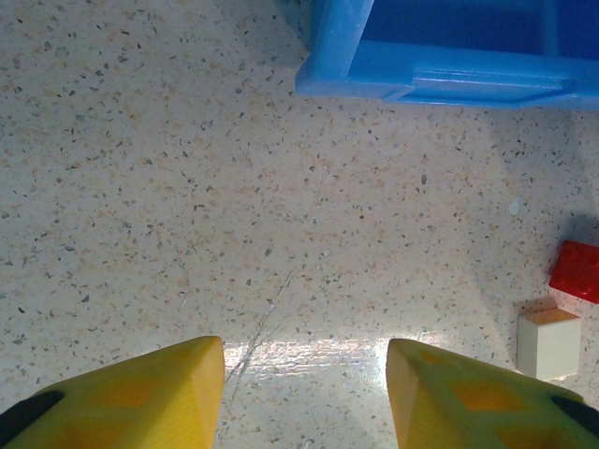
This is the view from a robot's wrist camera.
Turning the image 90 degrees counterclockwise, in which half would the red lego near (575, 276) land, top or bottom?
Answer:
Top
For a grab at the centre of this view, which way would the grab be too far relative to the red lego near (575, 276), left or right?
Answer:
Left
